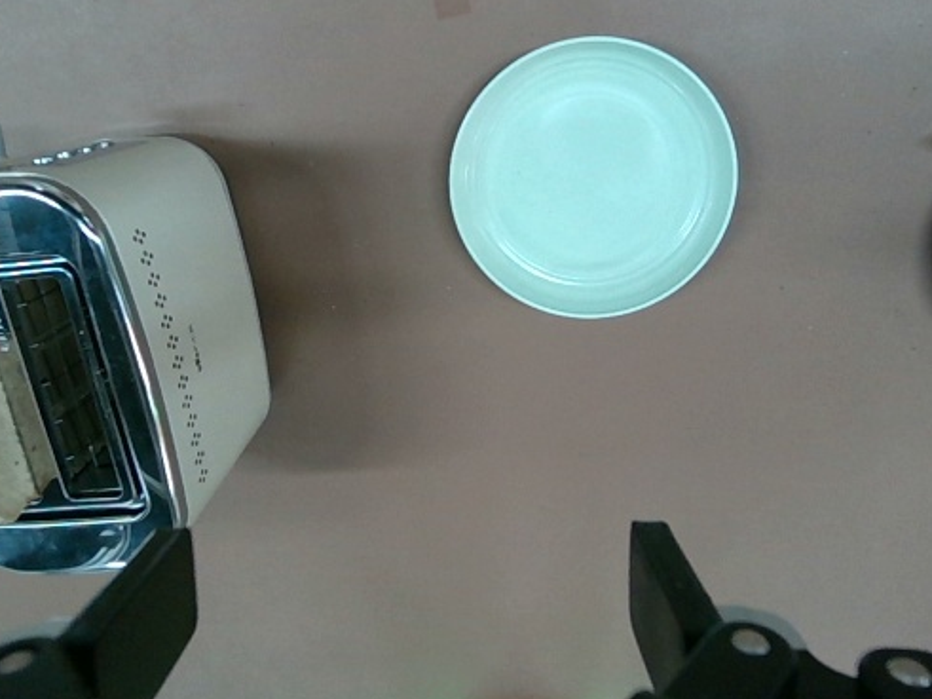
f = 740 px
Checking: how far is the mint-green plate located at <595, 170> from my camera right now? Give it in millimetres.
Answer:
529
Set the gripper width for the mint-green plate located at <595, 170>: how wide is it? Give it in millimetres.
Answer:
199
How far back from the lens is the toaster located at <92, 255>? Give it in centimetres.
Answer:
38.8
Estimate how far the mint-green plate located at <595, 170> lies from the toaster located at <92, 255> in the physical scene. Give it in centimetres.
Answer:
33.0
